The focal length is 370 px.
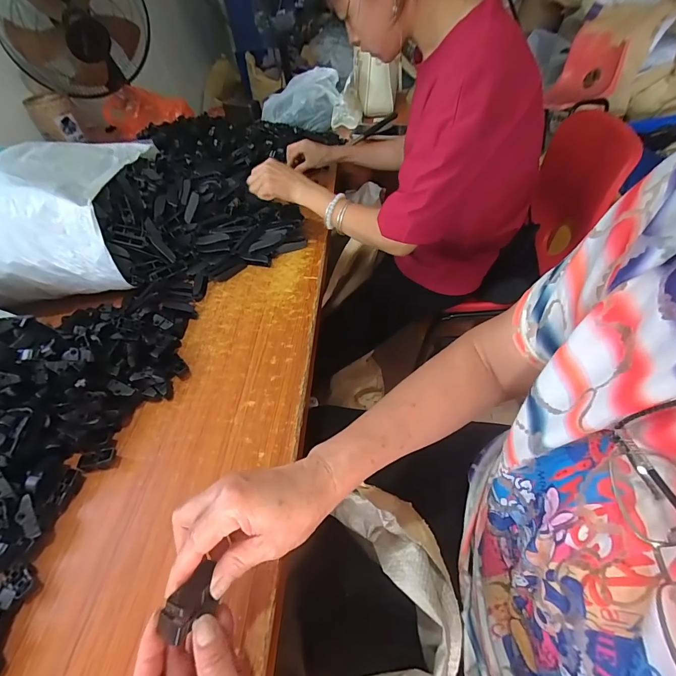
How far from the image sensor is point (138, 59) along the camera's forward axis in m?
1.331

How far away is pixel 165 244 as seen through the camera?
2.176 ft

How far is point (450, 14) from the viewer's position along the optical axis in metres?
0.605

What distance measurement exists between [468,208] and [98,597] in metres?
0.706

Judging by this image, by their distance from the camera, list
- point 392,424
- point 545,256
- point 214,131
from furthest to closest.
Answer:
1. point 214,131
2. point 545,256
3. point 392,424

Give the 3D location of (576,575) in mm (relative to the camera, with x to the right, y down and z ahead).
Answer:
(160, 159, 247)

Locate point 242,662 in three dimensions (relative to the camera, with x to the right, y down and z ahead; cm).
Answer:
(-8.0, 27.4, 31.1)

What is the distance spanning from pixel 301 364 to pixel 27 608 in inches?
14.94

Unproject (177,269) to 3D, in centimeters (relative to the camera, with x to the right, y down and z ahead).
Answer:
(-29.3, -12.6, 67.4)

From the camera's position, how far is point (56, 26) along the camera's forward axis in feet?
3.552

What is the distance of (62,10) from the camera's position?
1062 millimetres

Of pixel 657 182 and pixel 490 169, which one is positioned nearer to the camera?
pixel 657 182

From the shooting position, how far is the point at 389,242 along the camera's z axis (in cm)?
61.9

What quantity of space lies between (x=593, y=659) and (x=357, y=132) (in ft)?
3.583

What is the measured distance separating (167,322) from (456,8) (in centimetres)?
69.3

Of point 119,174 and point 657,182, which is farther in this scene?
point 119,174

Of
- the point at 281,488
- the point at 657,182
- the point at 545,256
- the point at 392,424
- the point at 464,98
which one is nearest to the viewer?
the point at 657,182

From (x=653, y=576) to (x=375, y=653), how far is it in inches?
22.13

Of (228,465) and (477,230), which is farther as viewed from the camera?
(477,230)

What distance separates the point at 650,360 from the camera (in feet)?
0.685

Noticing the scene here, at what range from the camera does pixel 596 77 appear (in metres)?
1.697

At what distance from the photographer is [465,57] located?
0.500 meters

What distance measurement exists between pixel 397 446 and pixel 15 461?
0.424m
